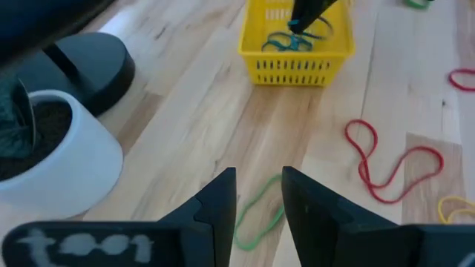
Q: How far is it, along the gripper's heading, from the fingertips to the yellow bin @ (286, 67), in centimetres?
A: 17
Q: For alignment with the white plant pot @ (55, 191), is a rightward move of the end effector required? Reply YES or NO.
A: NO
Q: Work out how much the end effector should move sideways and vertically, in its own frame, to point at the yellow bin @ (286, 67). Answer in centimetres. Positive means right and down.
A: 4, -4
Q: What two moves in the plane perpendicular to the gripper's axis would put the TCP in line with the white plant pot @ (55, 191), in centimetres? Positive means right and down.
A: -16, 5
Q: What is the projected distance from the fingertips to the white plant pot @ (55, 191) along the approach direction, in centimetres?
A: 7
